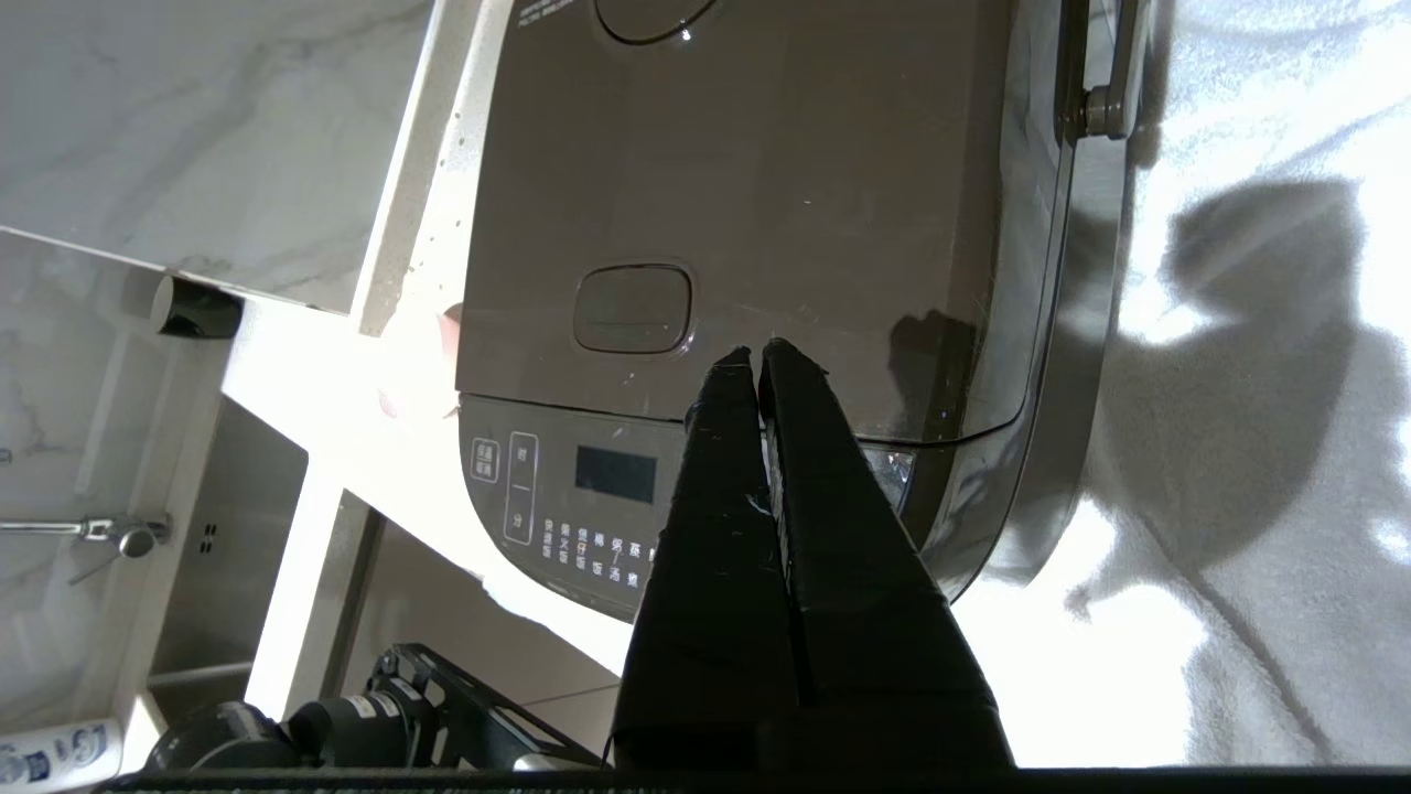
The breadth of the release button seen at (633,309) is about 34 millimetres.
